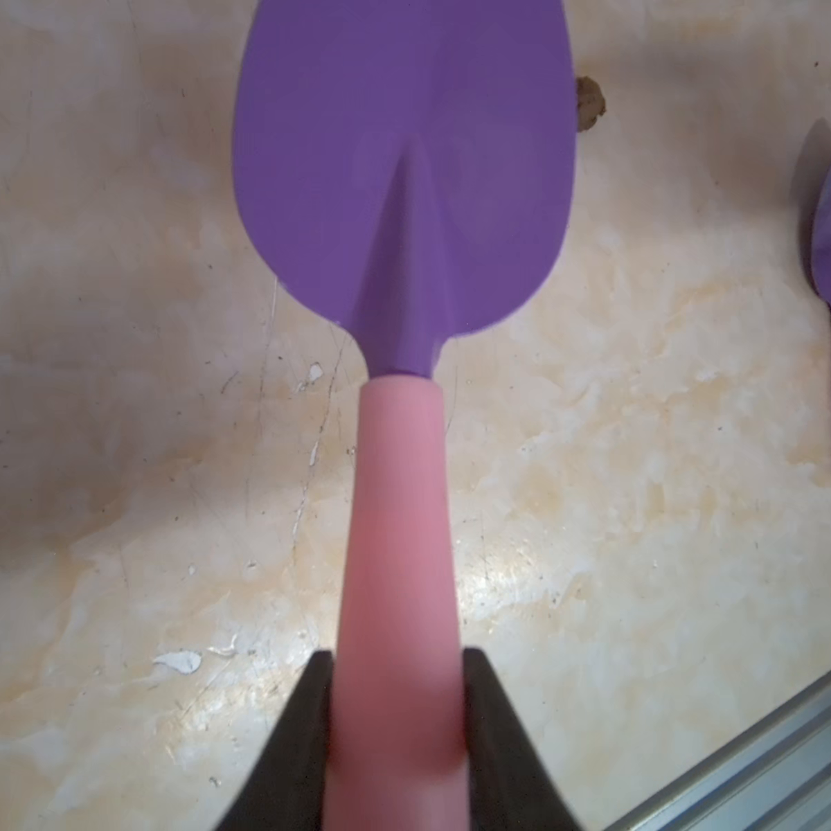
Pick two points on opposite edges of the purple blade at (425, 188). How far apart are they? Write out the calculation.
True size: about 6.9 cm
Endpoints: (235, 188), (570, 188)
Apparent size = 570 - 235 = 335 px
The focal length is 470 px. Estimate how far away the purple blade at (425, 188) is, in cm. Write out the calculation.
Depth = focal length * true size / apparent size = 470 * 6.9 / 335 = 9.7 cm
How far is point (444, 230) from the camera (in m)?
0.096
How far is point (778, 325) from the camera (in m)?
0.284
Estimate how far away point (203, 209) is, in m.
0.191
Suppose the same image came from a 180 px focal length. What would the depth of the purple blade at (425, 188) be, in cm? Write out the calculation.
Depth = focal length * true size / apparent size = 180 * 6.9 / 335 = 3.7 cm
